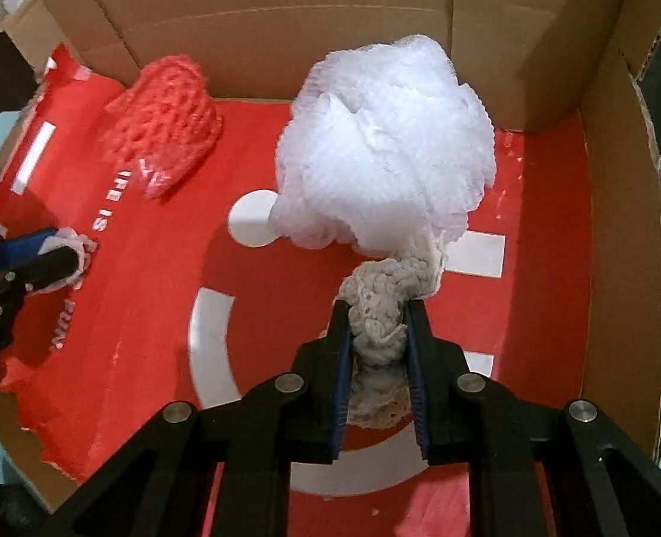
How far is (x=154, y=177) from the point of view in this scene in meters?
0.175

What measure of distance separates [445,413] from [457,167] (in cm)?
8.5

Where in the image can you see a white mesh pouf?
[385,149]

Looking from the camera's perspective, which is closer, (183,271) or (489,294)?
(489,294)

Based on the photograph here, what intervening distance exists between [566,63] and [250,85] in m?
0.175

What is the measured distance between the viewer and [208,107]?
18.3cm

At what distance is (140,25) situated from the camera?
16.6 centimetres

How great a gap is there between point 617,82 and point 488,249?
9.2 centimetres

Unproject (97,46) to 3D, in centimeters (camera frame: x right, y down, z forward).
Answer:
(-17.6, -14.9, 18.9)

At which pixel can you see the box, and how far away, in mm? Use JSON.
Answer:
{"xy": [629, 208], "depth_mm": 86}

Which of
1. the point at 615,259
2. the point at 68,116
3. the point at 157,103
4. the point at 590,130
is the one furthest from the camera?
the point at 68,116

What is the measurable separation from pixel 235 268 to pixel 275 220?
48 millimetres

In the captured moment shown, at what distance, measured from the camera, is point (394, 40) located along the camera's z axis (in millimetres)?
139

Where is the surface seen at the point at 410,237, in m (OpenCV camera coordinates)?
(0.027, -0.010, 0.121)

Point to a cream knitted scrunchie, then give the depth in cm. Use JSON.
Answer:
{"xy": [379, 309], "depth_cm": 10.8}

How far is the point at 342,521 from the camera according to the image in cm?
12.8

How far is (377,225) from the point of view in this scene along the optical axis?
12.0 cm

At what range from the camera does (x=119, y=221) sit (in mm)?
205

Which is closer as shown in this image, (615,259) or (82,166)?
(615,259)

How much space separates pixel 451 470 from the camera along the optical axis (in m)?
0.127
